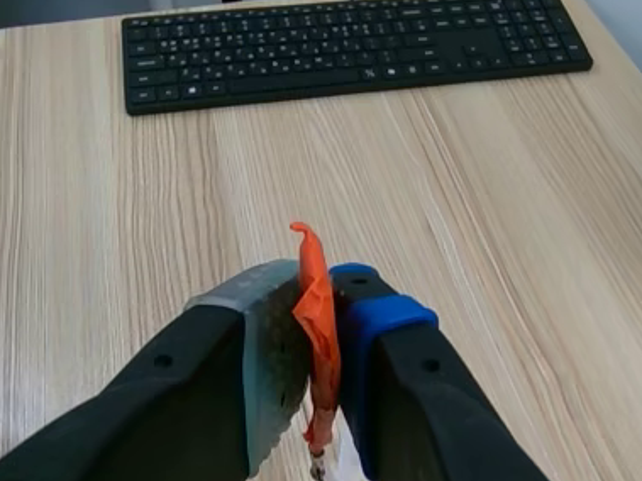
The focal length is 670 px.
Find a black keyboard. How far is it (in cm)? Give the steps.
Location: (356, 36)
Edge pixels: (122, 67), (574, 22)
Apparent size = sqrt((574 - 122)^2 + (67 - 22)^2) = 454 px
Real size: about 42.4 cm
Distance from the camera = focal length * real size / apparent size = 670 * 42.4 / 454 = 62.6 cm
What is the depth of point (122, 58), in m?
0.59
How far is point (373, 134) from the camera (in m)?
0.56
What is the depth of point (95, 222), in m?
0.48
